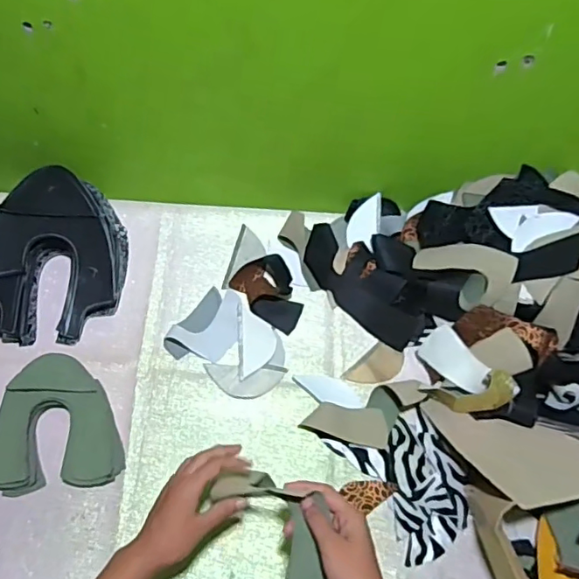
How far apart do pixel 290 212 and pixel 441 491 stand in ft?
1.418

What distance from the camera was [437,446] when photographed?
0.708m

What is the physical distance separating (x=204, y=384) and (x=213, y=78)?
0.383m

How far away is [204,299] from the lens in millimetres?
782

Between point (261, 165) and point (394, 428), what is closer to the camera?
point (394, 428)

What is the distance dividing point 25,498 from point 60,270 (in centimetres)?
31.8

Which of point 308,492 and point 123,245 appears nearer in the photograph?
point 308,492

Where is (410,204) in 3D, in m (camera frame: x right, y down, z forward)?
(0.164, -0.118, 0.842)

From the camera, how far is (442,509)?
2.206 ft

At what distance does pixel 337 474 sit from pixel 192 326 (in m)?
0.272

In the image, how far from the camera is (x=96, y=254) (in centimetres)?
73.7

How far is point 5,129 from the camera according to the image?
74.1cm

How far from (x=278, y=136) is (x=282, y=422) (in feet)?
1.245

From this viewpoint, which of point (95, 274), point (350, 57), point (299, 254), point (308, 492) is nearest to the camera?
point (308, 492)

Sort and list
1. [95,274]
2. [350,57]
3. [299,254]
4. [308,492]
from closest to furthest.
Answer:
[308,492]
[350,57]
[95,274]
[299,254]

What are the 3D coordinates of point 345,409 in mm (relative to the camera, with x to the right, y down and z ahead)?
(64, 155, 704)

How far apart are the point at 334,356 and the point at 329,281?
0.108 metres

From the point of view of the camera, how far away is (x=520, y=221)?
77.2cm

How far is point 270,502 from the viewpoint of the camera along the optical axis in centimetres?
65.1

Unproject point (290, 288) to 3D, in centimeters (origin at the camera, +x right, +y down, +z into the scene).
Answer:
(-0.6, 0.1, 79.0)

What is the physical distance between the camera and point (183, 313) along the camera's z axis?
2.520 feet

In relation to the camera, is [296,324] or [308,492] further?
[296,324]

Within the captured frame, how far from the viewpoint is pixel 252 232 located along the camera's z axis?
845mm
